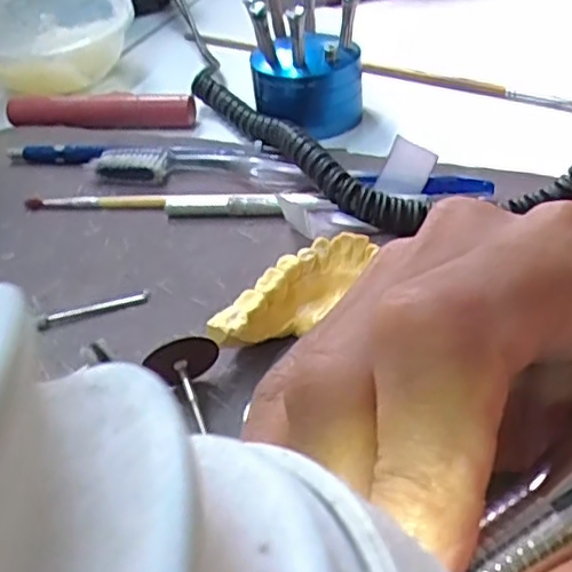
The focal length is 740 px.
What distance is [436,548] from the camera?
0.329 feet

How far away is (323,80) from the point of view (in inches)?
14.26

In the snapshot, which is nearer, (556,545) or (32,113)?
(556,545)

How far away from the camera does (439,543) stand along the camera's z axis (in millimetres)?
100

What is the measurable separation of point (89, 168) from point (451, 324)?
0.950 ft

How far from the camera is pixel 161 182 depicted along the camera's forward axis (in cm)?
35.5

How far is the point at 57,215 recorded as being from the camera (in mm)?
340

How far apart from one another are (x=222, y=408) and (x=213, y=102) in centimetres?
22.3

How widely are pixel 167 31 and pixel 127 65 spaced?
69mm

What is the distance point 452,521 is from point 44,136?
0.359m

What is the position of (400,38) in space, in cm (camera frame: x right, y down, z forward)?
(9.6, -20.8, 60.2)

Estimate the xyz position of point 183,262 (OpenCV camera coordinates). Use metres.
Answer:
(-0.042, -0.010, 0.305)

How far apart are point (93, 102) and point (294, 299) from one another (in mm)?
211

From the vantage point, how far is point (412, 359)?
0.338 feet

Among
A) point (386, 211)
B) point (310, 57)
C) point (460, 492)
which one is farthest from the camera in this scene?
point (310, 57)

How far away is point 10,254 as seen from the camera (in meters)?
0.331

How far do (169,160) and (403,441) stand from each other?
10.82 inches

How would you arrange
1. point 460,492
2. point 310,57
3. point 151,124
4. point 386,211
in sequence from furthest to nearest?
1. point 151,124
2. point 310,57
3. point 386,211
4. point 460,492

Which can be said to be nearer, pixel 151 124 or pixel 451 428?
pixel 451 428

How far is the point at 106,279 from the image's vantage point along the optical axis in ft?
0.990

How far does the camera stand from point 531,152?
0.764m

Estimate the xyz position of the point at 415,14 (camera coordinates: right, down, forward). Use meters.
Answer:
(0.101, -0.212, 0.559)
